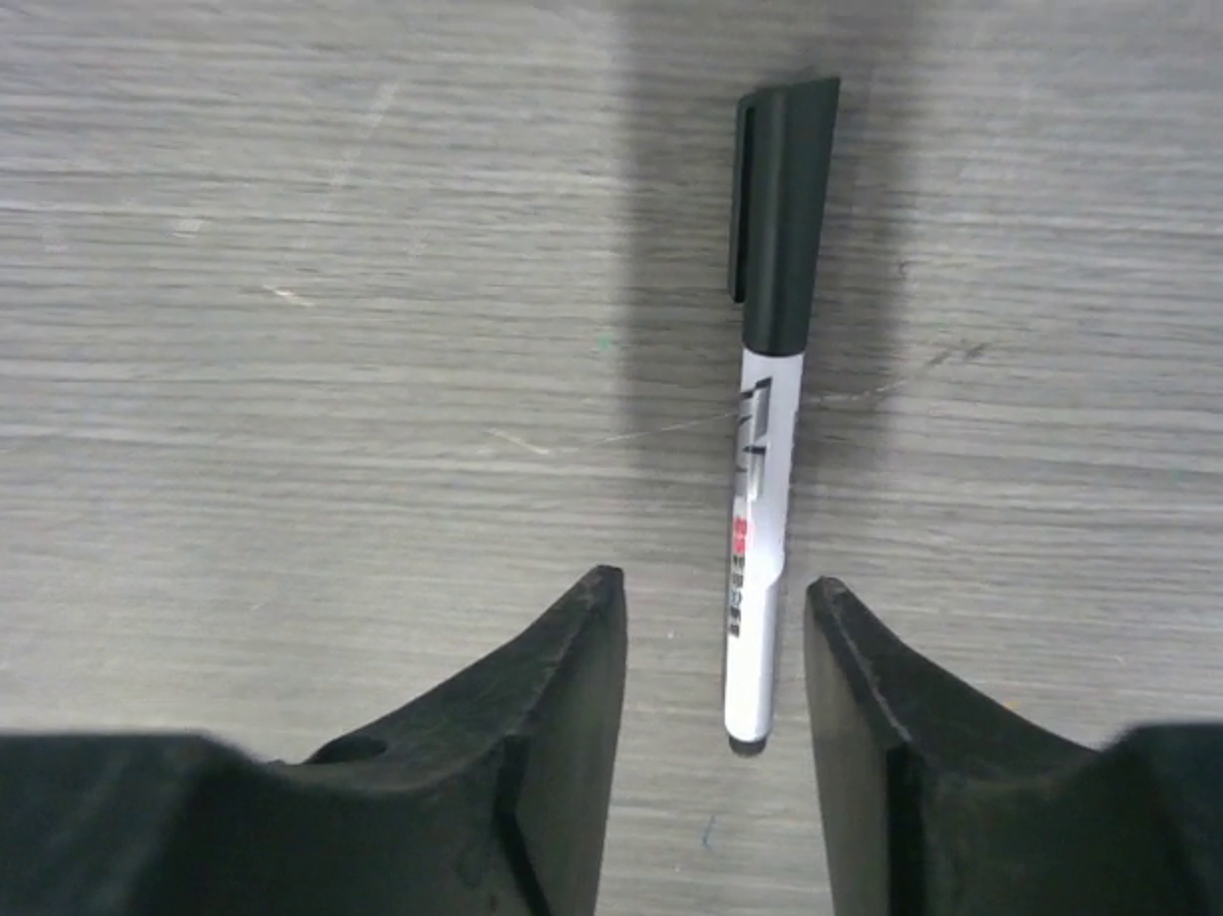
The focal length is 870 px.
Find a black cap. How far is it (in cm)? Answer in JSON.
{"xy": [785, 114], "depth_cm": 12.2}
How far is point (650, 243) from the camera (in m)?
0.141
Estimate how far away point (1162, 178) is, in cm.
13.0
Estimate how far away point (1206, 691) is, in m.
0.189
